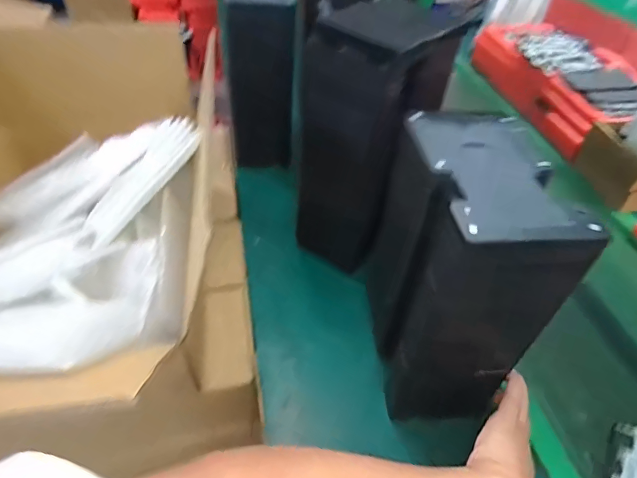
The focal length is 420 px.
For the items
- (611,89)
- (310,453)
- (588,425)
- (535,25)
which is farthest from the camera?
(535,25)

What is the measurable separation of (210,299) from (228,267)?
7.4 cm

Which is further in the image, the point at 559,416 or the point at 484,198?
the point at 559,416

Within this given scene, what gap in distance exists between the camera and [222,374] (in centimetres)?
58.0

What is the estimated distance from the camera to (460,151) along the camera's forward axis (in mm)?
401

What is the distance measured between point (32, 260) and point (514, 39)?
1247 millimetres

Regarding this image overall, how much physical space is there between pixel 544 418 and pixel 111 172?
0.617 m

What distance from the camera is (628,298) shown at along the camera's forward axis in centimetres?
70.9

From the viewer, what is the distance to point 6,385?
34.2 cm

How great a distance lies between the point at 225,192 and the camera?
79.4 centimetres

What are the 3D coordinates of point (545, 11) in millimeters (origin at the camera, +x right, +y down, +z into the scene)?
(703, -705, 1319)

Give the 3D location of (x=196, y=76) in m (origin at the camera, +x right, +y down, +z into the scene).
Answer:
(-0.730, -0.971, 2.519)

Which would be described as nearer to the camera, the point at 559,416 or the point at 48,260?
the point at 48,260

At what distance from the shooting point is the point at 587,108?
94.2 cm

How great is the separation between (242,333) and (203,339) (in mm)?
65

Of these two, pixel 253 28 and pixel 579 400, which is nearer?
pixel 579 400

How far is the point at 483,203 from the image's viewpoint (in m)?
0.351

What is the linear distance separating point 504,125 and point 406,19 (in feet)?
0.700

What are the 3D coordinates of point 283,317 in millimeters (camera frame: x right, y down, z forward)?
(-53, 117, 630)

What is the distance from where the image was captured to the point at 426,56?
1.644ft

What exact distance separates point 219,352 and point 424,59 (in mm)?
466

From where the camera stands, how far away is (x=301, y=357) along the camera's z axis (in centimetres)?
57.9

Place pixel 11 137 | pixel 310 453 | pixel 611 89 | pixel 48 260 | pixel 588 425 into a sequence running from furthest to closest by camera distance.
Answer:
pixel 611 89 → pixel 11 137 → pixel 588 425 → pixel 48 260 → pixel 310 453
